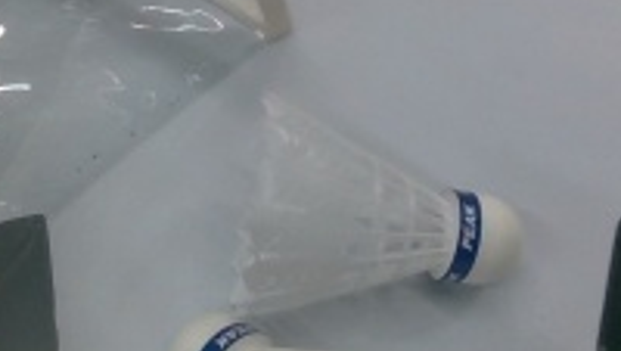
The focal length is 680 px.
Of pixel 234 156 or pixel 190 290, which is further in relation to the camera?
pixel 234 156

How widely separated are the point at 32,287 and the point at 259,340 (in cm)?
9.0

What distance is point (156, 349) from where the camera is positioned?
19.3 cm

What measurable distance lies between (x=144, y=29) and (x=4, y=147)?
0.072 metres

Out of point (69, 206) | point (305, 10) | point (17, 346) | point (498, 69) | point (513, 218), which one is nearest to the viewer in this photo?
point (17, 346)

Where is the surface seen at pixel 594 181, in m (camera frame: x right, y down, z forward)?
(0.089, 0.002, 0.218)

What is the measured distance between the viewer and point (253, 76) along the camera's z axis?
0.253 metres

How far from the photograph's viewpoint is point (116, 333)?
0.196 meters

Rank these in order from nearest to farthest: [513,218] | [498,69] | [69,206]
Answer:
[513,218] < [69,206] < [498,69]

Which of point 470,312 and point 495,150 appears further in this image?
point 495,150

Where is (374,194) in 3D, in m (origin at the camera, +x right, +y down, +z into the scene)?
(0.016, 0.005, 0.174)

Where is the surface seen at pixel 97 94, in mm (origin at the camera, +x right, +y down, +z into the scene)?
(-81, -30, 252)

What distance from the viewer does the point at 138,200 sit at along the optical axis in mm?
223

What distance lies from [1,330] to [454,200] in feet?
0.440

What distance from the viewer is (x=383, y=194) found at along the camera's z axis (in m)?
0.176

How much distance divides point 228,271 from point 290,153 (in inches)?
2.33

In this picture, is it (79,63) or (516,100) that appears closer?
(516,100)

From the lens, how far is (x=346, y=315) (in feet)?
0.644

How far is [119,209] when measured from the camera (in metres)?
0.222

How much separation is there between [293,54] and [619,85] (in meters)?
0.115

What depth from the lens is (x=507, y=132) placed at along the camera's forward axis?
23.1 cm

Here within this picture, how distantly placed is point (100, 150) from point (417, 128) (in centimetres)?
11.1

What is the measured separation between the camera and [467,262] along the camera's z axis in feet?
0.601
